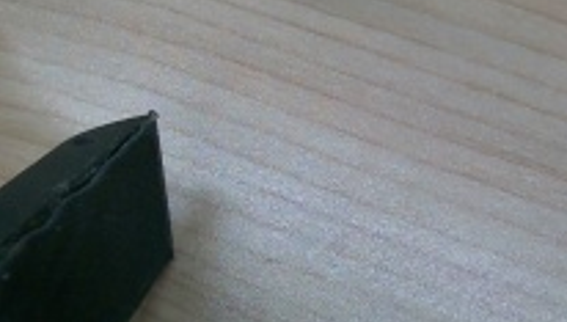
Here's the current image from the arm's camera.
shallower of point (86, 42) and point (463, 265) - Point (463, 265)
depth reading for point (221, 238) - 10 centimetres
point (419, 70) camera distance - 11 centimetres
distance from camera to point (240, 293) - 10 centimetres
